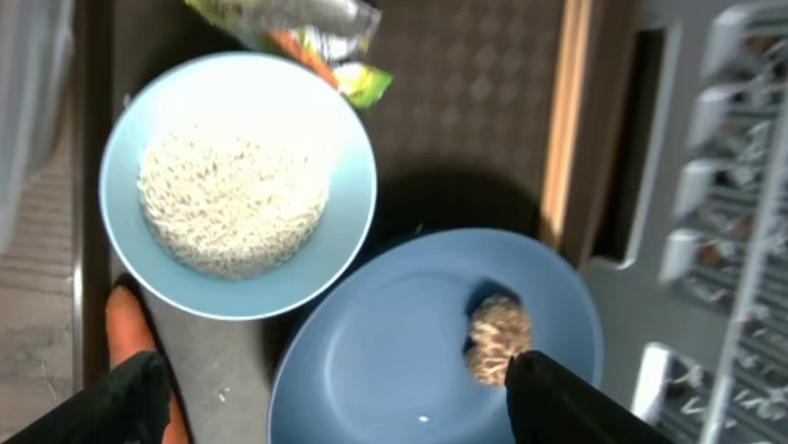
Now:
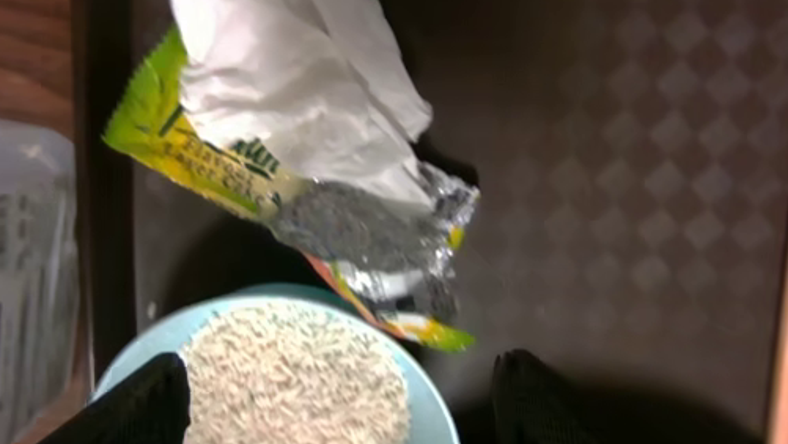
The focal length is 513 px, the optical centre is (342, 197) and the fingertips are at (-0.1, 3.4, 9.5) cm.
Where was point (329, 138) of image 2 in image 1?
out of view
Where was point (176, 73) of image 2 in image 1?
out of view
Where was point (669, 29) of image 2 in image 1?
out of view
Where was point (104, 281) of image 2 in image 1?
[91, 69]
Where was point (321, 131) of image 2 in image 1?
out of view
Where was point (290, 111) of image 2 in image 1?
out of view
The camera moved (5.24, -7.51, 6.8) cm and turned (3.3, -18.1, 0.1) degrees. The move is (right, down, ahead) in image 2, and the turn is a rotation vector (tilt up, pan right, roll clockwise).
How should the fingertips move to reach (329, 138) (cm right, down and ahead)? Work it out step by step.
Same point in image 1: out of view, so can't triangulate
Estimated depth ≈ 15.8 cm
Right of the camera = (x − centre x) × depth ÷ focal length = (329 − 342) × 15.8 ÷ 513 = -0.4 cm
Down from the camera = (y − centre y) × depth ÷ focal length = (138 − 197) × 15.8 ÷ 513 = -1.8 cm
From the fingertips = (right, down, depth) − fingertips = (-0.4, -1.8, 15.8) − (-0.1, 3.4, 9.5) = (-0.3, -5.2, 6.3) cm
Between the fingers? no
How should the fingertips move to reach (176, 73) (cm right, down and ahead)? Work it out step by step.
Same point in image 1: out of view, so can't triangulate
Estimated depth ≈ 16.1 cm
Right of the camera = (x − centre x) × depth ÷ focal length = (176 − 342) × 16.1 ÷ 513 = -5.2 cm
Down from the camera = (y − centre y) × depth ÷ focal length = (73 − 197) × 16.1 ÷ 513 = -3.9 cm
From the fingertips = (right, down, depth) − fingertips = (-5.2, -3.9, 16.1) − (-0.1, 3.4, 9.5) = (-5.1, -7.3, 6.6) cm
Between the fingers? no
